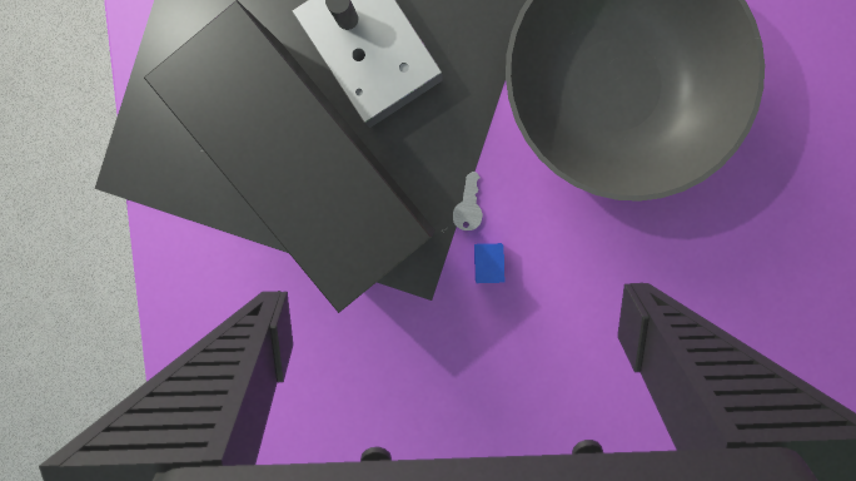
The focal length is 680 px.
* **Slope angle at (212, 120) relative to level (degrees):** 0
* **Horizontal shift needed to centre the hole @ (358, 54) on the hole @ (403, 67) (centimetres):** 3
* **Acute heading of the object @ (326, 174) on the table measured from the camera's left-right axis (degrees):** 51
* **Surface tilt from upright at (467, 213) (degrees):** 90
